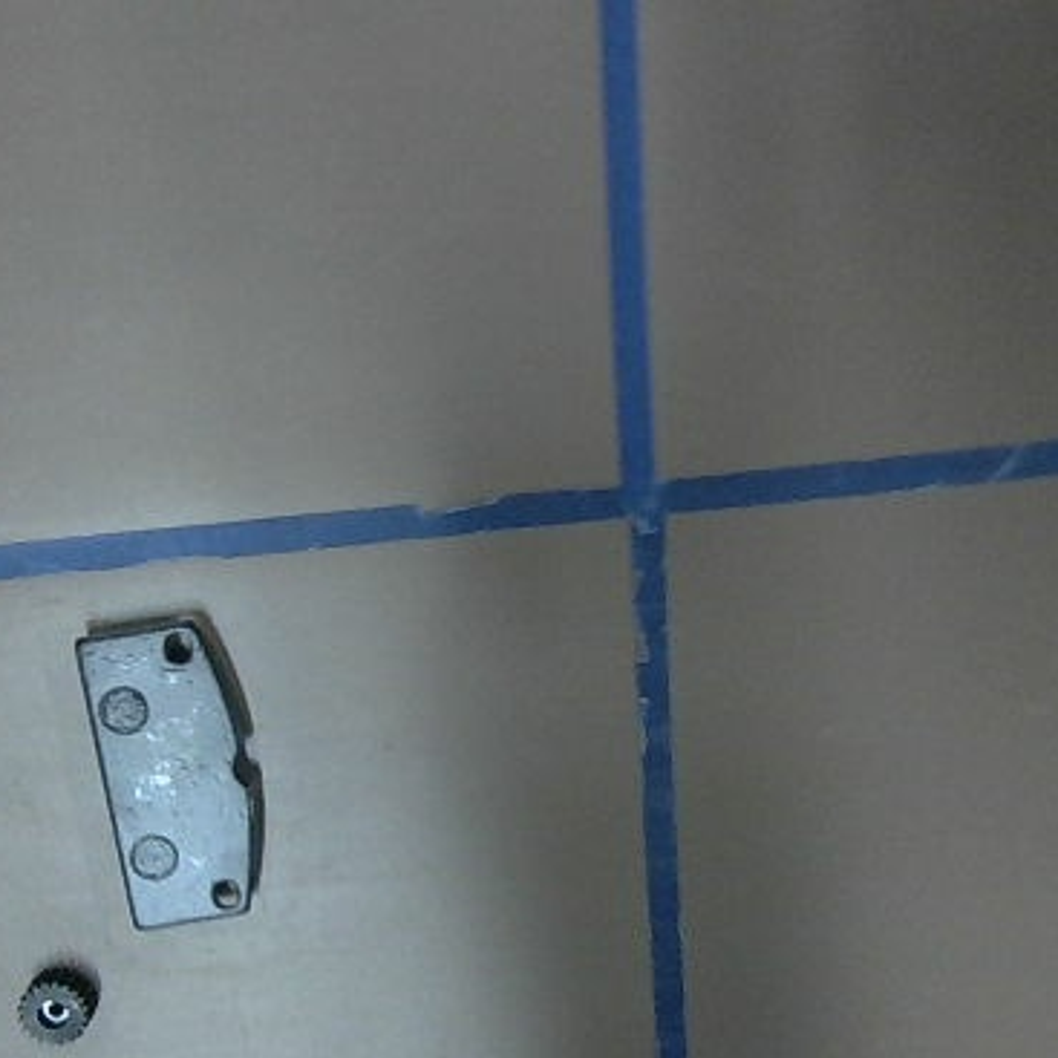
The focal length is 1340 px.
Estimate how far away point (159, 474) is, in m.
0.374
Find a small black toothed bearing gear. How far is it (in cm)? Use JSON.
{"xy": [56, 1010], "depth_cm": 40.4}
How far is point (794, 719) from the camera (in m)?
0.394
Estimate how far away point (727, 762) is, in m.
0.397
